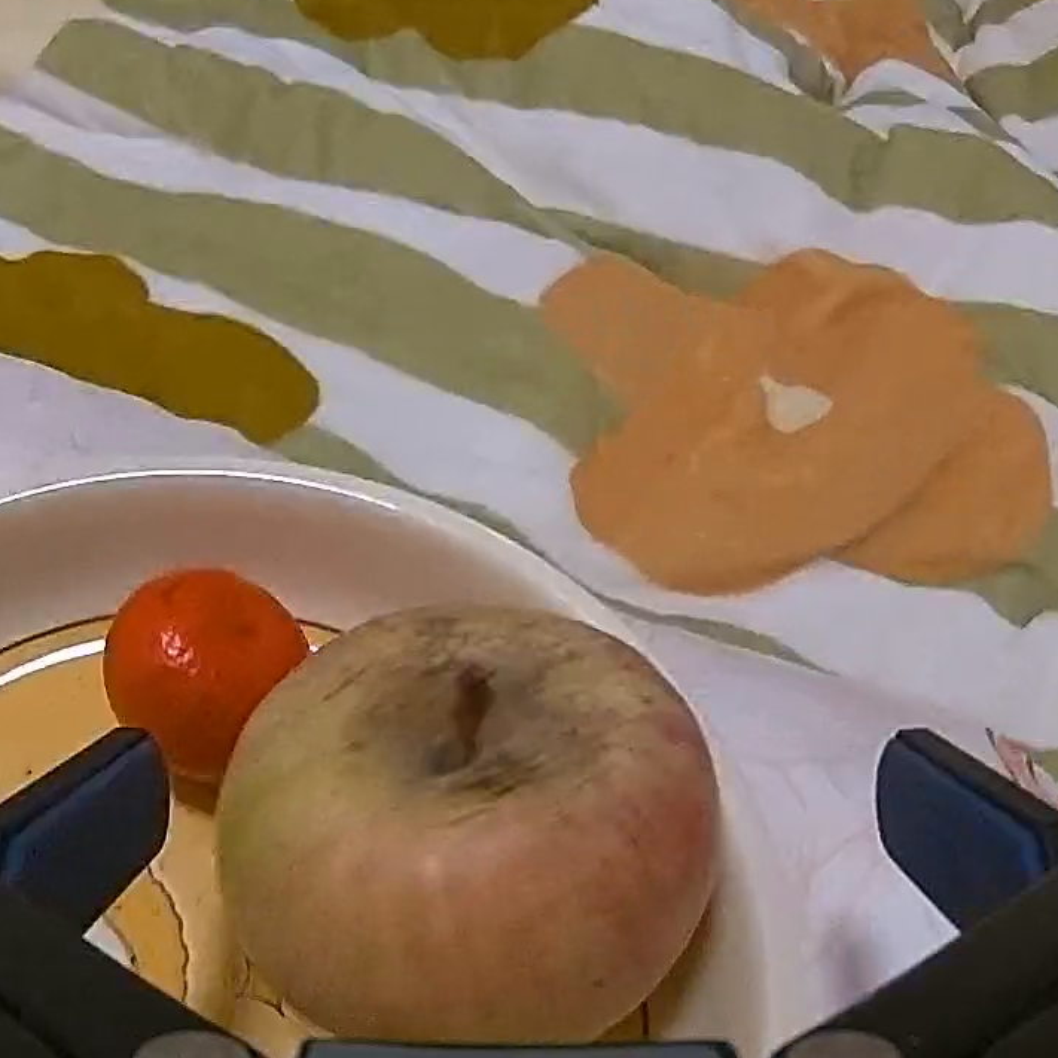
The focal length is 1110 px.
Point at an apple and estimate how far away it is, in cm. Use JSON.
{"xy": [467, 813], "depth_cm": 13.2}
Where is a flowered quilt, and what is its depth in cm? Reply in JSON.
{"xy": [906, 323], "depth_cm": 57.8}
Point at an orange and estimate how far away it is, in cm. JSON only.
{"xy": [195, 652], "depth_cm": 18.0}
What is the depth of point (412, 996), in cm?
12.9
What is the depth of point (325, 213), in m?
0.609
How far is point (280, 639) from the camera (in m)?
0.189
